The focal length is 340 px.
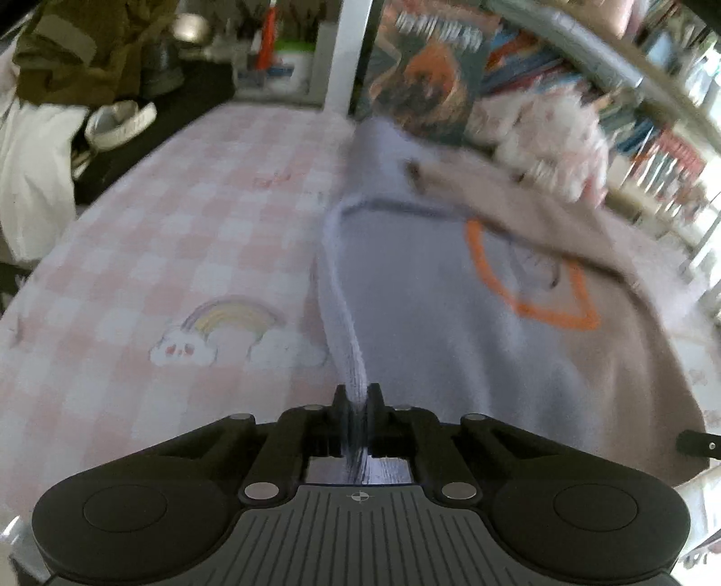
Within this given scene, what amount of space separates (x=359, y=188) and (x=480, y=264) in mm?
128

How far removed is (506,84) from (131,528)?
0.683 m

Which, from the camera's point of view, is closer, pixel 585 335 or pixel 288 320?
pixel 288 320

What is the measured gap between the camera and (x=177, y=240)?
22.9 cm

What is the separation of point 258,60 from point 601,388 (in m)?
0.627

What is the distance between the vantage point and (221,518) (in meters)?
0.049

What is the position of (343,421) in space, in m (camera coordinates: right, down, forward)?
(-0.006, 0.034, 0.101)

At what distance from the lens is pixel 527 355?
21.4cm

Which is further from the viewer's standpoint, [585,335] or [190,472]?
[585,335]

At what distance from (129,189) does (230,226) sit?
13.8 centimetres

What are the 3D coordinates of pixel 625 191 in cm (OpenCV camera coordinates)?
(55.2, -25.1, 51.4)

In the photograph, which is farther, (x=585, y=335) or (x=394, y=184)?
(x=394, y=184)

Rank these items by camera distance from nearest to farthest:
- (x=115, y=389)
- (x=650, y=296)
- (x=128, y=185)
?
(x=115, y=389)
(x=128, y=185)
(x=650, y=296)

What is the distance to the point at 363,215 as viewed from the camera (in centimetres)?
27.8

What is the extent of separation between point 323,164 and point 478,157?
26.5 cm

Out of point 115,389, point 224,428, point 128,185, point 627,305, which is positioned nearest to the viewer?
point 224,428

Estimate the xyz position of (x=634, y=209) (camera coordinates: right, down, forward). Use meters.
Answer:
(0.581, -0.218, 0.521)

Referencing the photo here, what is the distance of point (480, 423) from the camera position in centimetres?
9.0

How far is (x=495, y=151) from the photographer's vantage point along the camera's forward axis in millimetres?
456

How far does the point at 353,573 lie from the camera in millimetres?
40

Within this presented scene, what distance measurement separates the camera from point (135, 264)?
0.206 m

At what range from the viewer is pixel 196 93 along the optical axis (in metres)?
0.367
